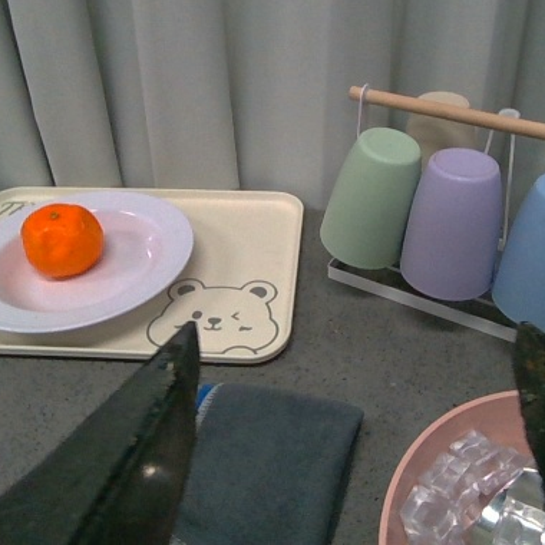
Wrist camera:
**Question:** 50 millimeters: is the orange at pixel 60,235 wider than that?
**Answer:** yes

